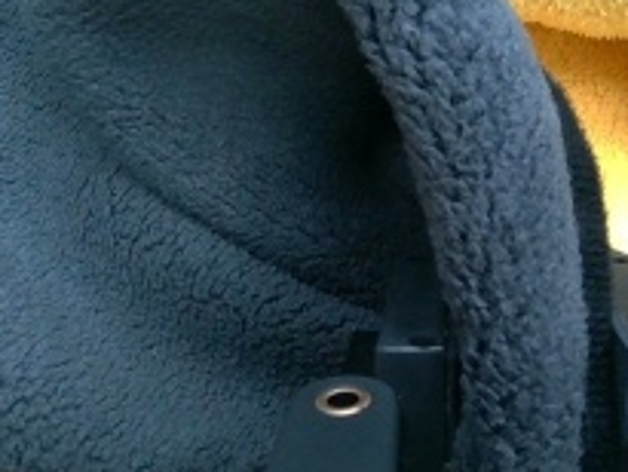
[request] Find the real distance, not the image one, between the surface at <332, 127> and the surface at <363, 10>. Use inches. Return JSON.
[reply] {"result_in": 1.8}
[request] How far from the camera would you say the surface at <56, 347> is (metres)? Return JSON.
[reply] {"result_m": 0.109}
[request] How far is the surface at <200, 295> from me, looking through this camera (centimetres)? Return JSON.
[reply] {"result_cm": 11.7}
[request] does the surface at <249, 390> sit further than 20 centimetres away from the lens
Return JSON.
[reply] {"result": false}
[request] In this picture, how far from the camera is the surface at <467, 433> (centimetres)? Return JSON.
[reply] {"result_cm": 7.6}
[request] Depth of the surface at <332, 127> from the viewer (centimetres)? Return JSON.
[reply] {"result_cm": 11.9}
